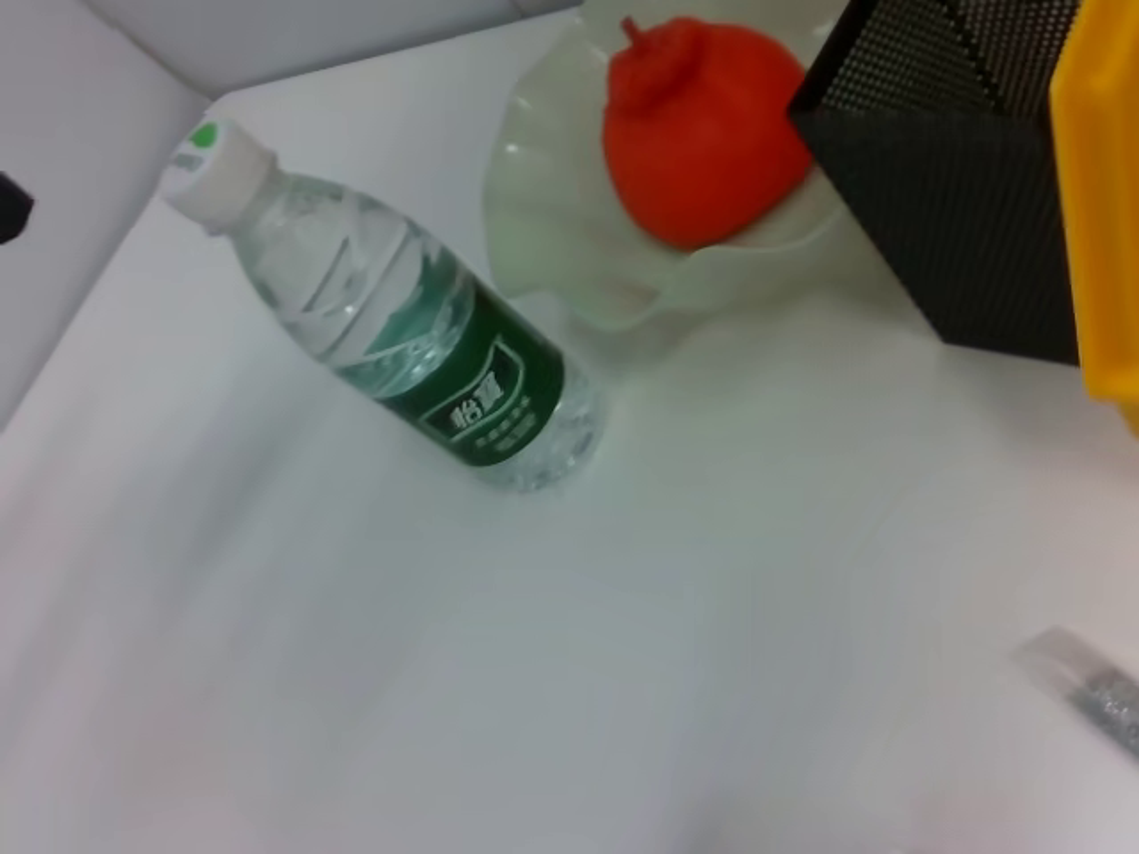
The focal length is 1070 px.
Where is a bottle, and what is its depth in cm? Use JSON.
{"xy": [358, 283], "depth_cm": 34.9}
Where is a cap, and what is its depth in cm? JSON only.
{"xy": [219, 168], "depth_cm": 31.9}
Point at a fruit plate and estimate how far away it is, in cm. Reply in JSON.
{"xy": [563, 239], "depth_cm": 45.2}
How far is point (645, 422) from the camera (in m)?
0.413
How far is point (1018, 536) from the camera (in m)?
0.302
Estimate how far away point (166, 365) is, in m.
0.704
